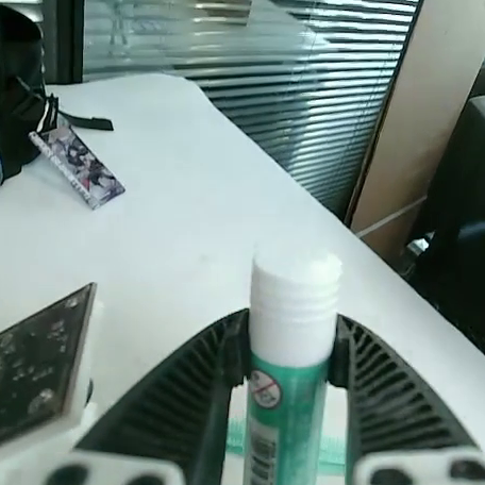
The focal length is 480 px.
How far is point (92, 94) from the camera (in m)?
0.67
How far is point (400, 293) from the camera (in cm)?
56.5
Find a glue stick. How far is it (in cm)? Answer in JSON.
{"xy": [295, 285], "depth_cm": 11.5}
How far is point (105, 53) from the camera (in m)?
0.72
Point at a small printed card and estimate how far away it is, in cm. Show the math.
Position in the image: (61, 144)
Endpoints: (48, 130), (110, 199)
Size in pixels = √((110 - 48)² + (199 - 130)²) = 93 px
Physical size ≈ 9.5 cm
Depth = focal length × physical size / size in pixels = 480 × 9.5 / 93 = 49.0 cm
